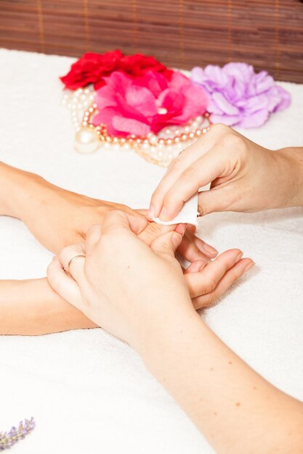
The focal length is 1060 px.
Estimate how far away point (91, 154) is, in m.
1.090
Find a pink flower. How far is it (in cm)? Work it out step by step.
Pixel: (147, 103)
Edges: (98, 107), (205, 97)
Size in the image = √((205 - 98)² + (107 - 97)²) = 107 px
Physical size ≈ 11.4 cm
Depth = focal length · physical size / size in the image = 1060 · 11.4 / 107 = 112.9 cm
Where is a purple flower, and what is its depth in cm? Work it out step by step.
Pixel: (240, 94)
Edges: (191, 78), (285, 108)
Size in the image = √((285 - 191)² + (108 - 78)²) = 99 px
Physical size ≈ 10.6 cm
Depth = focal length · physical size / size in the image = 1060 · 10.6 / 99 = 113.5 cm
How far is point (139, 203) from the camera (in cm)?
102.3
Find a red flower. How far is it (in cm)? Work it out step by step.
Pixel: (110, 64)
Edges: (60, 77), (163, 64)
Size in the image = √((163 - 60)² + (77 - 64)²) = 104 px
Physical size ≈ 11.5 cm
Depth = focal length · physical size / size in the image = 1060 · 11.5 / 104 = 117.2 cm
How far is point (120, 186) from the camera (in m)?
1.044
